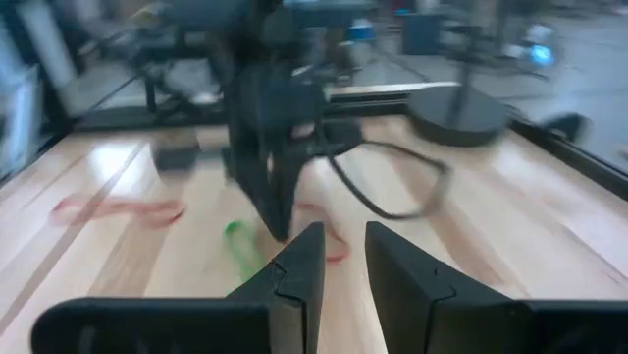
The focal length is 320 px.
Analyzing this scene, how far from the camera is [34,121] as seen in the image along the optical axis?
1.507 feet

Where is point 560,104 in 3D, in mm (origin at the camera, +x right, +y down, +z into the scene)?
(2140, -653, 2752)

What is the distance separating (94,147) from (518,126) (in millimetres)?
664

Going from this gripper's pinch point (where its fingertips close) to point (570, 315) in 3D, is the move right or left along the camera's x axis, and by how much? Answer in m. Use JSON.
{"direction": "right", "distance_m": 0.018}

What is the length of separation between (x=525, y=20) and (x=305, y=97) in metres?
4.22

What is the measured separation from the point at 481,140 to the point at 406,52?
3.68m

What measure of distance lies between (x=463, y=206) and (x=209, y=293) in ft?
0.89

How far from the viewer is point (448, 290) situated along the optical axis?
6.2 cm

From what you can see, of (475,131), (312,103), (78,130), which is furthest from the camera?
(78,130)

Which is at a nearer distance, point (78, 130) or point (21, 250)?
point (21, 250)

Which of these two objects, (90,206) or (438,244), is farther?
(90,206)

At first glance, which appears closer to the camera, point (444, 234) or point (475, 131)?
point (444, 234)

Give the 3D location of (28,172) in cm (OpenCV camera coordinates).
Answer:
(-39.3, -1.0, 43.3)

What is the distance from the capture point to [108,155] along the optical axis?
472mm

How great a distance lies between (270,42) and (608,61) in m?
4.65

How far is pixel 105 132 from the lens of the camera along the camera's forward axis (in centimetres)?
53.4

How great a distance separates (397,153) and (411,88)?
0.697 feet

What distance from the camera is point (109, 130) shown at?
53.4 cm

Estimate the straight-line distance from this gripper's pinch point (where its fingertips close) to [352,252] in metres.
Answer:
0.19

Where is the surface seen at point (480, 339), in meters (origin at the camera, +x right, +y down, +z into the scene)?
(0.024, 0.023, 0.046)

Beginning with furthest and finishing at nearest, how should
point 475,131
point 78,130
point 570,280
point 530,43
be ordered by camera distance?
1. point 530,43
2. point 78,130
3. point 475,131
4. point 570,280

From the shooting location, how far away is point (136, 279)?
0.27 meters

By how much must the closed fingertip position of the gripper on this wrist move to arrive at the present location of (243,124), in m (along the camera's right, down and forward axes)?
(-0.068, -0.063, 0.149)

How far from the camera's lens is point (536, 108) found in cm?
271.2

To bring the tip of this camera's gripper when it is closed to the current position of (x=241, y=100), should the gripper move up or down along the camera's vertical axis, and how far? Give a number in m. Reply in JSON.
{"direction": "up", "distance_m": 0.081}

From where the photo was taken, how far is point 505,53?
3524 mm

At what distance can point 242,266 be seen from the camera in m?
0.28
